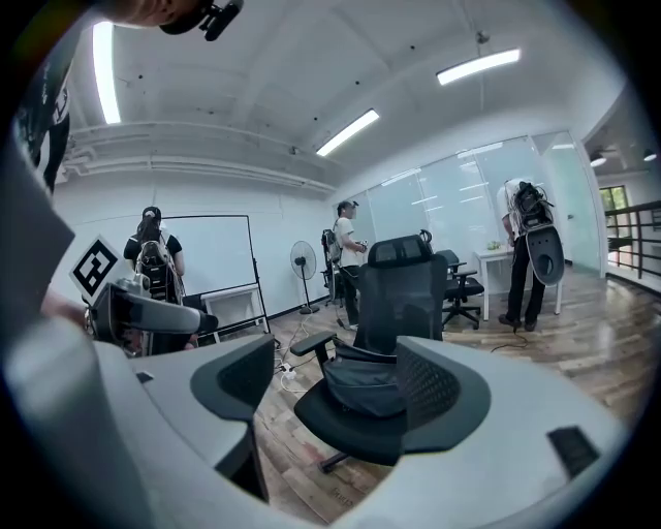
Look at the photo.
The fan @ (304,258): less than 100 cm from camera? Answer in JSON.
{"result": false}
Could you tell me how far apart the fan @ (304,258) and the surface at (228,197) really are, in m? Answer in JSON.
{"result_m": 1.947}
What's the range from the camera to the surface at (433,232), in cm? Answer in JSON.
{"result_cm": 253.2}
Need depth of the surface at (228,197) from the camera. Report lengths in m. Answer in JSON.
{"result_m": 2.586}
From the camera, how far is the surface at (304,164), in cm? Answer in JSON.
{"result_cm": 361.0}
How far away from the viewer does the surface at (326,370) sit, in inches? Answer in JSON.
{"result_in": 21.0}
